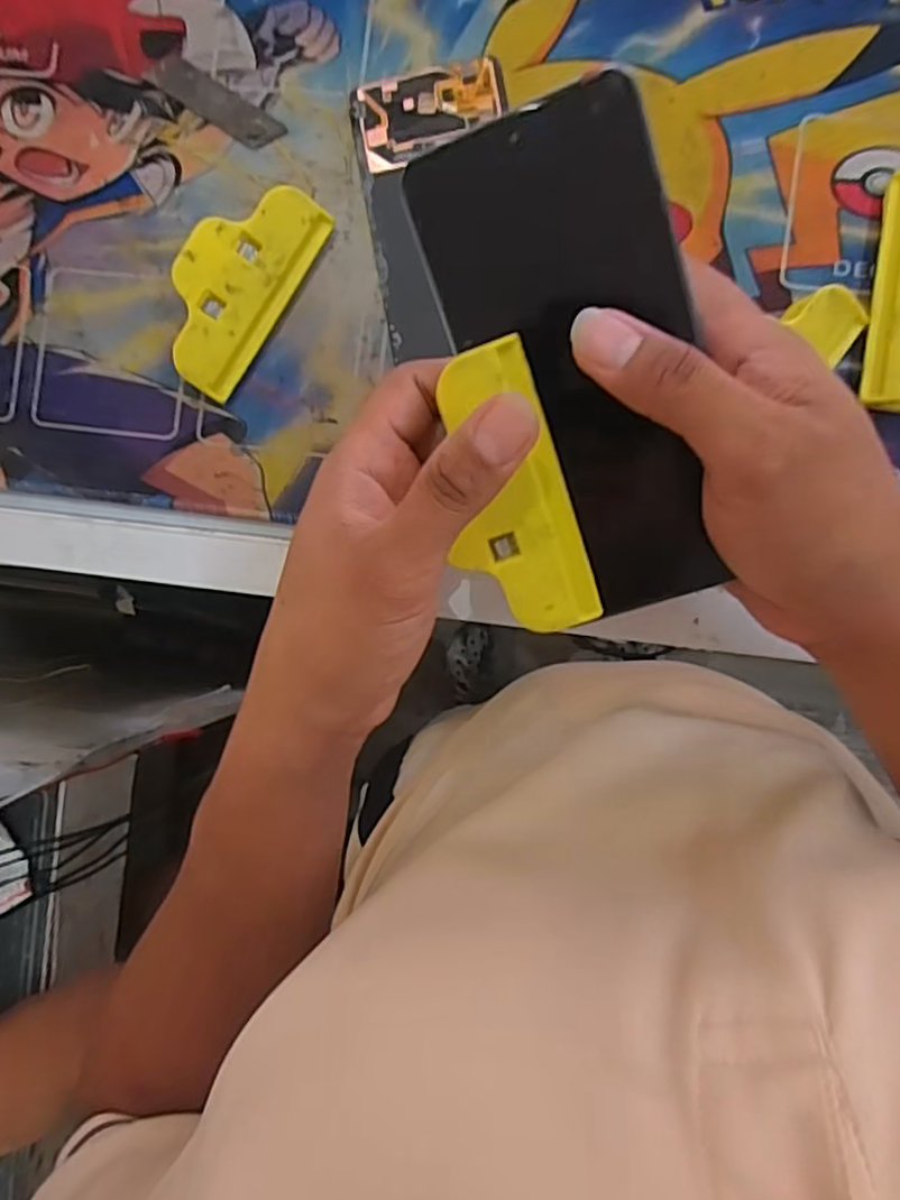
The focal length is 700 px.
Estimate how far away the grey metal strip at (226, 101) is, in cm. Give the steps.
Edges: (155, 64), (274, 141)
Real size ≈ 6.7 cm
Size in pixels = √((274 - 155)² + (141 - 64)²) = 142 px
Depth = focal length · real size / size in pixels = 700 · 6.7 / 142 = 33.0 cm
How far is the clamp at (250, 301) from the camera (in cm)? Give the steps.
Edges: (298, 188), (180, 378)
Real size ≈ 10.2 cm
Size in pixels = √((298 - 180)² + (378 - 188)²) = 224 px
Depth = focal length · real size / size in pixels = 700 · 10.2 / 224 = 31.9 cm
